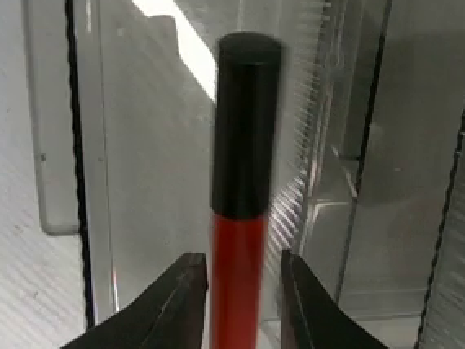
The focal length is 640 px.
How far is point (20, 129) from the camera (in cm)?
23.2
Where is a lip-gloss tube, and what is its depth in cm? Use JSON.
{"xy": [247, 56], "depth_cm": 11.9}
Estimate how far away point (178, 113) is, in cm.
24.9
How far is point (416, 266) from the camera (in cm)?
18.2
